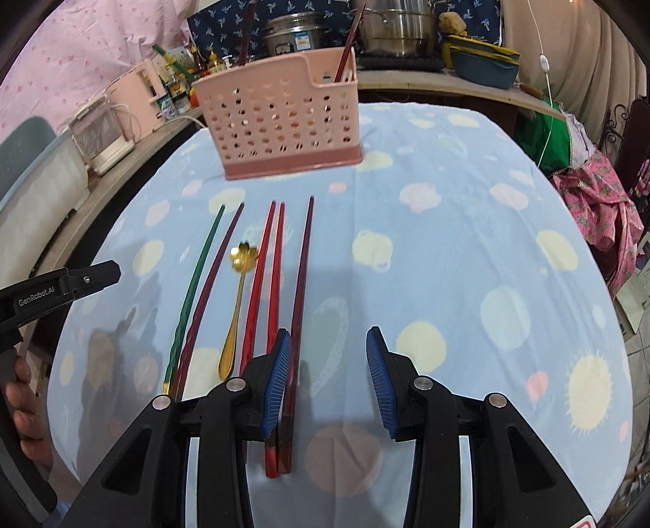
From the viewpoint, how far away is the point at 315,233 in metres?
0.23

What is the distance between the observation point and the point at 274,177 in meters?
0.30

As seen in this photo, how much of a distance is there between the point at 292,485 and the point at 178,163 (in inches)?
19.86

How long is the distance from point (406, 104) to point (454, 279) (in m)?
0.43

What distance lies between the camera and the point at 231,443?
0.168 ft

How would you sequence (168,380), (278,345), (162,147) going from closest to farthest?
(278,345) → (168,380) → (162,147)

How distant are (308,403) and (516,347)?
147mm

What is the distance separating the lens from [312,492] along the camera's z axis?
4.07 inches

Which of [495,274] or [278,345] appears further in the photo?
[495,274]

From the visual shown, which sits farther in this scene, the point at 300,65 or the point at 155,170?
the point at 155,170

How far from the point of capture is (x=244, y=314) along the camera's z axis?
18.7cm

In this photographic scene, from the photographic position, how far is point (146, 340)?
18.3cm

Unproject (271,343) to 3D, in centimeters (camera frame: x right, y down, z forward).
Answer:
(-3.7, 5.5, 16.6)

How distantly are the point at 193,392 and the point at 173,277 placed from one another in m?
0.12

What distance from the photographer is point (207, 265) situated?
0.738 feet

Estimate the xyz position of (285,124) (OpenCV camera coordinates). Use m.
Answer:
(-0.045, -0.157, 0.255)

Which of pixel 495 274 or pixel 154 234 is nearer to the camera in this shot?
pixel 495 274

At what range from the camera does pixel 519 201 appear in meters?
0.22

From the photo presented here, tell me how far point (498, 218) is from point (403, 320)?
0.15 meters

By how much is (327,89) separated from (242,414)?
0.28 metres

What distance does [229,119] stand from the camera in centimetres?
24.8

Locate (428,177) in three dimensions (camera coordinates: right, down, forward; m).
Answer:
(0.115, -0.097, 0.257)

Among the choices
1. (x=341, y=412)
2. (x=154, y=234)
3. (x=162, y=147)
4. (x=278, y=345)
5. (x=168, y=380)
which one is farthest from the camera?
(x=162, y=147)
